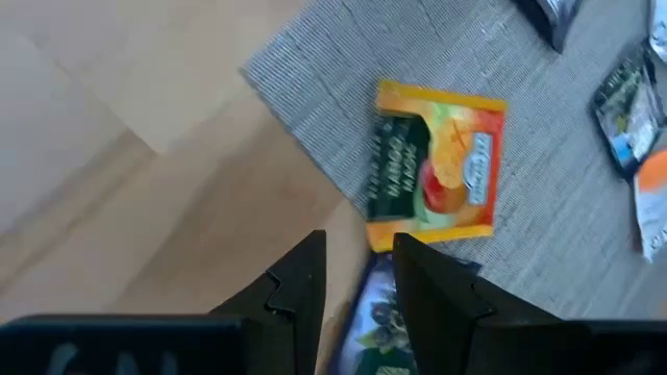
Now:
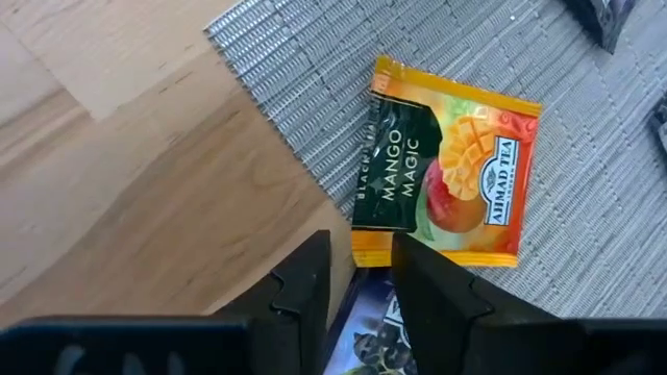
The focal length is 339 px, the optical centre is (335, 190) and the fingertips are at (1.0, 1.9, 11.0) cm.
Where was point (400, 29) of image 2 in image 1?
[396, 51]
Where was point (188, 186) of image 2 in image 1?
[236, 198]
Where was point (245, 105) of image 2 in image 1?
[274, 128]
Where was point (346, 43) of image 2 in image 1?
[353, 67]
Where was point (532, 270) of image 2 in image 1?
[502, 236]
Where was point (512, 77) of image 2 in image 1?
[484, 81]
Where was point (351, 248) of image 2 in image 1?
[366, 235]
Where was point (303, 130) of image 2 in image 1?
[323, 145]
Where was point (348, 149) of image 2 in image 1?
[359, 157]
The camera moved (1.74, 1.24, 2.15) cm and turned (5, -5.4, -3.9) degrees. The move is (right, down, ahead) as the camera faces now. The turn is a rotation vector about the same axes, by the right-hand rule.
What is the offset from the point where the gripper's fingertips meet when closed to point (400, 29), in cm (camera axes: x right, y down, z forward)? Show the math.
In image 1: (396, 51)
Lens distortion: small
Corrected for the turn = (396, 51) rotated by (-5, 5.4, 3.9) degrees = (436, 87)
Parallax in y = 87 - 29 = 58 px
Pixels from centre = 87 - 190 = -103 px
Depth = (focal length * move down - pixels from centre * move ahead) / parallax = (339 * 1.24 - (-103) * 2.15) / 58 = (420.36 - (-221.45)) / 58 = 641.81 / 58 = 11.1 cm
Right of the camera = (x - centre x) * depth / focal length = (400 - 335) * 11.1 / 339 = 2.1 cm
Down from the camera = (y - centre y) * depth / focal length = (29 - 190) * 11.1 / 339 = -5.3 cm
Offset = (right, down, depth) - fingertips = (2.1, -5.3, 11.1) - (1.0, 1.9, 11.0) = (1.1, -7.2, 0.1) cm
Is that point where the fingertips would close? no
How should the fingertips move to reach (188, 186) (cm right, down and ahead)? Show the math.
In image 1: (236, 198)
Lens distortion: small
Corrected for the turn = (236, 198) rotated by (-5, 5.4, 3.9) degrees = (268, 222)
Parallax in x = 268 - 188 = 80 px
Pixels from centre = 268 - 335 = -67 px
Depth = (focal length * move right - pixels from centre * move ahead) / parallax = (339 * 1.74 - (-67) * 2.15) / 80 = (589.86 - (-144.05)) / 80 = 733.91 / 80 = 9.2 cm
Right of the camera = (x - centre x) * depth / focal length = (188 - 335) * 9.2 / 339 = -4.0 cm
Down from the camera = (y - centre y) * depth / focal length = (186 - 190) * 9.2 / 339 = -0.1 cm
Offset = (right, down, depth) - fingertips = (-4.0, -0.1, 9.2) - (1.0, 1.9, 11.0) = (-5.0, -2.0, -1.8) cm
Is that point where the fingertips would close? no
